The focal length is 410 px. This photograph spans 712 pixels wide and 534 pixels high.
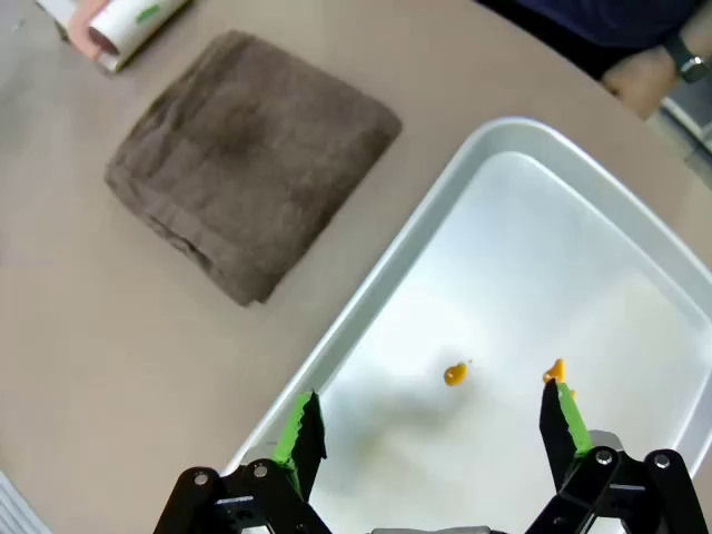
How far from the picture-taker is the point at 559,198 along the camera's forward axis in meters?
0.257

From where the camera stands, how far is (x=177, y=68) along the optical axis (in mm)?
282

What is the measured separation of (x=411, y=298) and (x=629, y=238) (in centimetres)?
17.4

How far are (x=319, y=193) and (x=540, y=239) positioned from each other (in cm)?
14.9

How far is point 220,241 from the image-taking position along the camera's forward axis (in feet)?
0.790

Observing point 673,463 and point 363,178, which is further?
point 363,178

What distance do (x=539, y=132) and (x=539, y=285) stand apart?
10.3cm

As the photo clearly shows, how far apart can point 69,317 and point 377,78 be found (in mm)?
289

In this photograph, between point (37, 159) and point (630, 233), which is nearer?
point (630, 233)

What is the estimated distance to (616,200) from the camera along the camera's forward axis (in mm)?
242

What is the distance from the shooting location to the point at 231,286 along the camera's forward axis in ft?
0.787

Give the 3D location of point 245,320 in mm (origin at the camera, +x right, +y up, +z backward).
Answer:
(-65, -26, -247)

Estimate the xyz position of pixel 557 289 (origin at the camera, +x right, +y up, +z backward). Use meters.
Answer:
(0.138, -0.007, -0.247)

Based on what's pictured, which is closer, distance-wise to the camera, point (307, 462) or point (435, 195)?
point (307, 462)

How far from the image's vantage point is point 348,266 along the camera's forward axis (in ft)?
0.825

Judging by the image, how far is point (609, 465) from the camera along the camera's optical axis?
78 millimetres

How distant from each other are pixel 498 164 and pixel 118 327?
28.6 centimetres

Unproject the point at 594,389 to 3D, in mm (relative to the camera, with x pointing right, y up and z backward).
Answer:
(166, -75, -234)

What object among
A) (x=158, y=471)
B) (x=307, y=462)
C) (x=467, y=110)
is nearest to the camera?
(x=307, y=462)

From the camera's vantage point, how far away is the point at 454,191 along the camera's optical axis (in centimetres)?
24.8

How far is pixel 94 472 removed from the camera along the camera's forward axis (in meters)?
0.231

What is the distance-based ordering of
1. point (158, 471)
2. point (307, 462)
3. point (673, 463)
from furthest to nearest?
point (158, 471)
point (307, 462)
point (673, 463)

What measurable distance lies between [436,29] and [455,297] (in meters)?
0.218
